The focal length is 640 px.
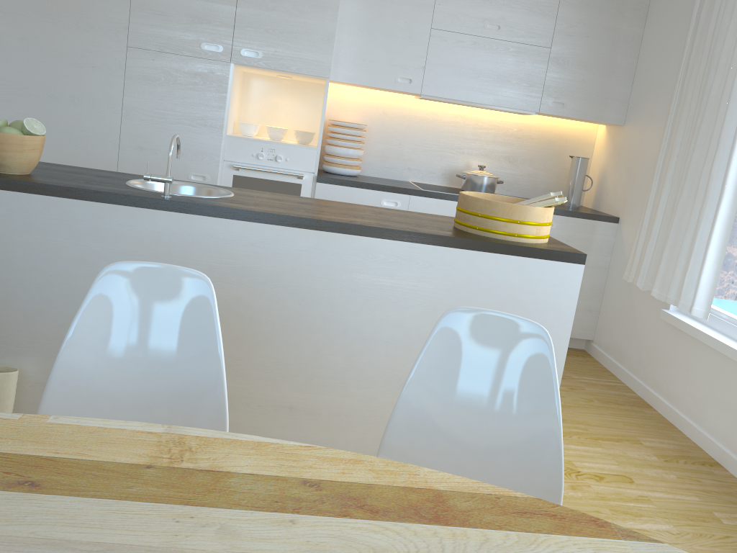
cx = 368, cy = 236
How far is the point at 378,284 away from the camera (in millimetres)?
2266

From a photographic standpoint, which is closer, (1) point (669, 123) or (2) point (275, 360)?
(2) point (275, 360)

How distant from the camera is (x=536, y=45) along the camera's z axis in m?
4.14

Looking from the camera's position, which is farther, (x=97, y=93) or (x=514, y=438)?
(x=97, y=93)

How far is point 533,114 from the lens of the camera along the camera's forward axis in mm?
4284

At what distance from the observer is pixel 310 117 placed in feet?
14.7

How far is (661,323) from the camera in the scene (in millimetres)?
3569

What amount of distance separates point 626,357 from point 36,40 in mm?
3978

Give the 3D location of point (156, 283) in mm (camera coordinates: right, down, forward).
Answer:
(-499, 111, 1499)

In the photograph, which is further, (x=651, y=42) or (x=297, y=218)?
(x=651, y=42)

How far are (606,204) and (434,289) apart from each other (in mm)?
2569

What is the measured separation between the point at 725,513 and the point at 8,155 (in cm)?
298

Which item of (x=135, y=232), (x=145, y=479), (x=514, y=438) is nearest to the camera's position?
(x=145, y=479)

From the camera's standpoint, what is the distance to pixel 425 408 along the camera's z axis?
1.52 meters

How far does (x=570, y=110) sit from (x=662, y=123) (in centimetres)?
61

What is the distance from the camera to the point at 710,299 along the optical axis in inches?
122

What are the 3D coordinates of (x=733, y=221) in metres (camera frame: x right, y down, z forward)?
(1.74, -0.07, 3.04)

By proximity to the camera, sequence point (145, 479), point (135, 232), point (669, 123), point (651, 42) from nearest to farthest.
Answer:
1. point (145, 479)
2. point (135, 232)
3. point (669, 123)
4. point (651, 42)

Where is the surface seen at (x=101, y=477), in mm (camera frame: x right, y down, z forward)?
(-389, 352, 930)

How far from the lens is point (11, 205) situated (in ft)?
6.93

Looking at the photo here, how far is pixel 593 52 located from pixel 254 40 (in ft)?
7.19

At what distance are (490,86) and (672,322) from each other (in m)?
1.83

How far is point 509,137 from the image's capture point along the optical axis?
463cm
